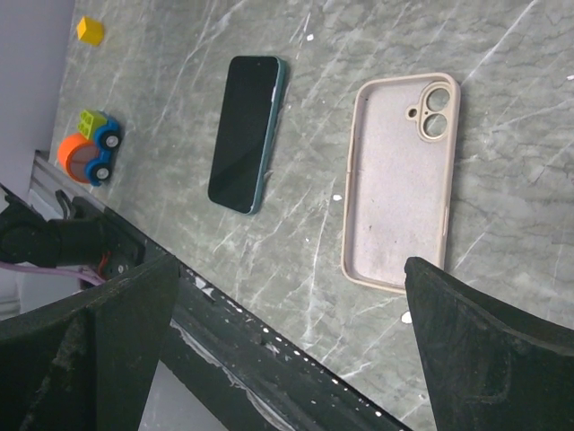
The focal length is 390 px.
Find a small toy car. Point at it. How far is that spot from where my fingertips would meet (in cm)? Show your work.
Where the fingertips would meet: pixel (289, 262), depth: about 14.9 cm
Small toy car: pixel (87, 148), depth: about 51.0 cm
Forward = object depth - fingertip depth = 51.0 - 14.9 = 36.1 cm
Right of the fingertips: about -28.1 cm
Down from the fingertips: about -10.5 cm
Total distance = sqrt(forward^2 + right^2 + down^2) = sqrt(36.1^2 + (-28.1)^2 + (-10.5)^2) = 46.9 cm
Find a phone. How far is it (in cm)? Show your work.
Location: (256, 72)
Edges: (231, 208), (260, 56)
Size in pixels = sqrt((260 - 231)^2 + (208 - 56)^2) = 155 px
Real size: about 14.4 cm
Distance = focal length * real size / size in pixels = 390 * 14.4 / 155 = 36.2 cm
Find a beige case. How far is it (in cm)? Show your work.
Location: (399, 156)
Edges: (388, 290), (409, 76)
Size in pixels = sqrt((409 - 388)^2 + (290 - 76)^2) = 215 px
Real size: about 15.5 cm
Distance = focal length * real size / size in pixels = 390 * 15.5 / 215 = 28.1 cm
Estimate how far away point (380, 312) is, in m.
0.291
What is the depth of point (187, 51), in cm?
44.1
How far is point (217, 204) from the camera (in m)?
0.404
